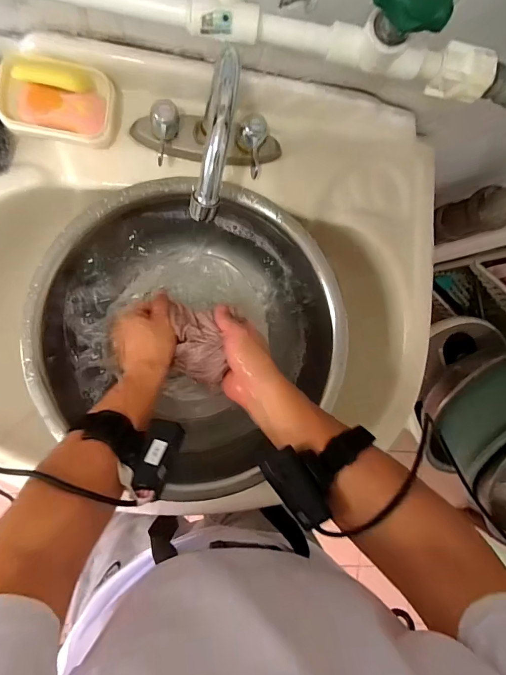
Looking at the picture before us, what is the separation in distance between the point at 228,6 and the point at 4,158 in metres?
0.299

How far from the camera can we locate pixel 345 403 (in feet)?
1.978

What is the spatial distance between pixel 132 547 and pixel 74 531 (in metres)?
0.306

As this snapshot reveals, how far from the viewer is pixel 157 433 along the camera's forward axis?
14.50 inches

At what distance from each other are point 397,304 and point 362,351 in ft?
0.283

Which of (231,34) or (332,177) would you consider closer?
(231,34)

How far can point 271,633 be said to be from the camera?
0.229m

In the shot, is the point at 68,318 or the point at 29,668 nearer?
the point at 29,668

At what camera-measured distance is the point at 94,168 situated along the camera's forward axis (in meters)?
0.444

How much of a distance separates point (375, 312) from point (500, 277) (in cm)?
76.9

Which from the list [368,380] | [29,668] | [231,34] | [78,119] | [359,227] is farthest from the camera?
[368,380]

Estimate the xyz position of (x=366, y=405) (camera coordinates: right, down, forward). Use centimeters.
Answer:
(16.6, 9.8, 58.6)

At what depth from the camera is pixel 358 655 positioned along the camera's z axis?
0.230 metres

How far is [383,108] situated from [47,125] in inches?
15.80

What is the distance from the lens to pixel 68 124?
15.85 inches

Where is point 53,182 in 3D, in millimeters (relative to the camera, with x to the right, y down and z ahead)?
(-239, -187, 439)

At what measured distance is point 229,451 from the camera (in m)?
0.510

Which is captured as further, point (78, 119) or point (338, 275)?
point (338, 275)

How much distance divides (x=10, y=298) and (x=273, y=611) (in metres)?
0.446

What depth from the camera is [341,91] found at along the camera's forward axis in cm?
45.8

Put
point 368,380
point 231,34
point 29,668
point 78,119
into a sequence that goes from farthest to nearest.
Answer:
point 368,380, point 78,119, point 231,34, point 29,668

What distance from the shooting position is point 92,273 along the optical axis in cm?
48.1

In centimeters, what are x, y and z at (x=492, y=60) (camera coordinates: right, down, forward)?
(19.7, -22.9, 32.3)
